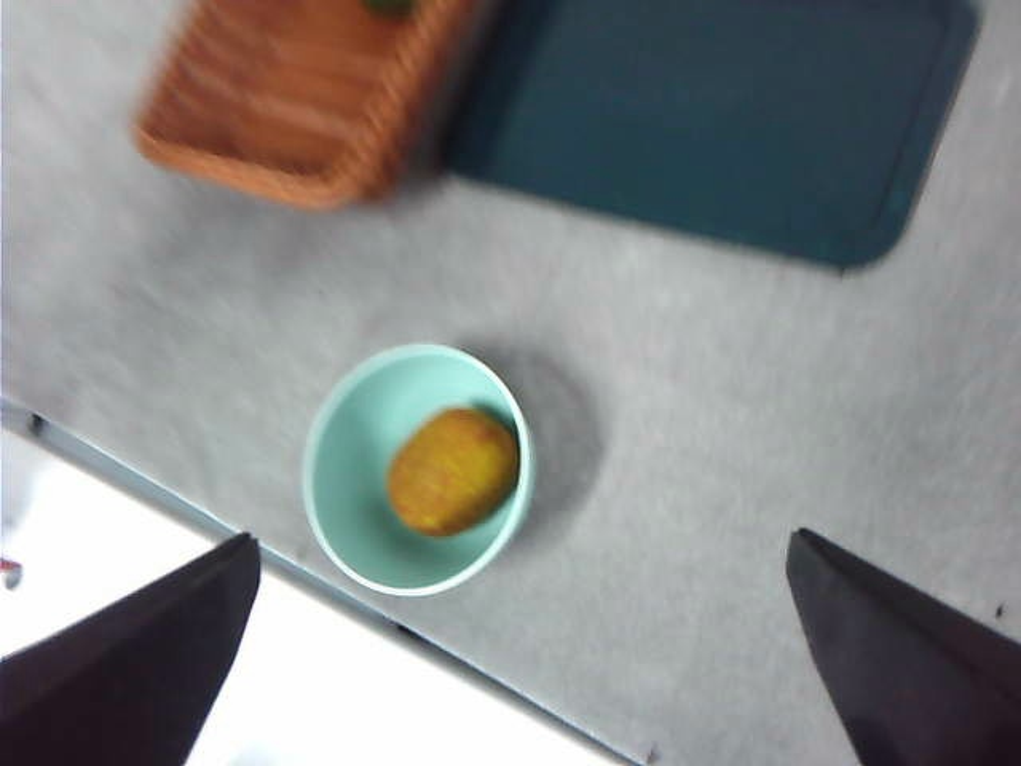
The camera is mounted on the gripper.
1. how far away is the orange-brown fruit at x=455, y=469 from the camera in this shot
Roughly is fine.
about 35 cm
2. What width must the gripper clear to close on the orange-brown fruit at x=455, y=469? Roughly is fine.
about 7 cm
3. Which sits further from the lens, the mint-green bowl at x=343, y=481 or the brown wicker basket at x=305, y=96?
the brown wicker basket
